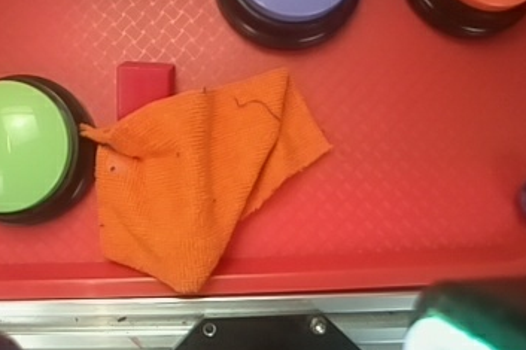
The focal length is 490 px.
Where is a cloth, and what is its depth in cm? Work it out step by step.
Position in the image: (200, 176)
Endpoints: (99, 224), (329, 143)
Span in the image = √((329 − 99)² + (224 − 143)²) = 244 px
Real span ≈ 14.6 cm
Depth = focal length × real span / span in the image = 490 × 14.6 / 244 = 29.3 cm
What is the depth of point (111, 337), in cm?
30.0
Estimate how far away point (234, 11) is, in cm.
29.2
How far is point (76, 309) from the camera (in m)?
0.300
